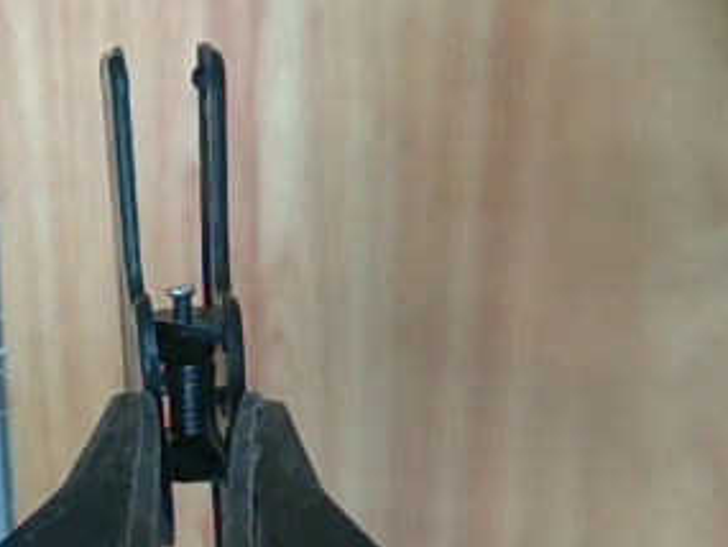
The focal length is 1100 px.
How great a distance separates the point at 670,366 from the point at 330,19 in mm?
111

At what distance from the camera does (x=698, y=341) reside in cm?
26.1

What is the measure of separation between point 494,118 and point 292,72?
0.046m

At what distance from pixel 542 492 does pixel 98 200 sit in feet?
0.431

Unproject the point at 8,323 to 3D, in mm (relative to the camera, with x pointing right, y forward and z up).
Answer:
(-95, 282, -13)

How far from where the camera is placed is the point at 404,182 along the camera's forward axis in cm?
25.7

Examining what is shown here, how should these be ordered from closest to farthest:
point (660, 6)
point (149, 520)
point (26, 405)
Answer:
point (149, 520) < point (660, 6) < point (26, 405)

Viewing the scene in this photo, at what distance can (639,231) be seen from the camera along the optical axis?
25.4 cm

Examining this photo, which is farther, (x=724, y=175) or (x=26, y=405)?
(x=26, y=405)

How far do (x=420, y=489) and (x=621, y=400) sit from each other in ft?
0.177

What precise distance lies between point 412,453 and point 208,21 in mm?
117

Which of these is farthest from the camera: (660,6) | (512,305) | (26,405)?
(26,405)

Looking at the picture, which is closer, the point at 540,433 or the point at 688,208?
the point at 688,208

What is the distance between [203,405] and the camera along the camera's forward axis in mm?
140

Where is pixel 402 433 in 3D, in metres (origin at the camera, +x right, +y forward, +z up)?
(0.009, 0.278, -0.040)

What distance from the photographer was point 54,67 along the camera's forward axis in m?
0.257

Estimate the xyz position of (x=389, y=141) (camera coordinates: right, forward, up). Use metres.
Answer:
(0.005, 0.254, 0.030)

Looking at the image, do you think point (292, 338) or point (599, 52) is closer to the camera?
point (599, 52)

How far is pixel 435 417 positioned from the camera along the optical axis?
27.6 cm

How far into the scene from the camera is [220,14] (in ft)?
0.816

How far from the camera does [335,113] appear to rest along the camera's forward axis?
25.4 centimetres

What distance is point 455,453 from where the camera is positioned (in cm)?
27.8

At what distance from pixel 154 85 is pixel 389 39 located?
5.6cm
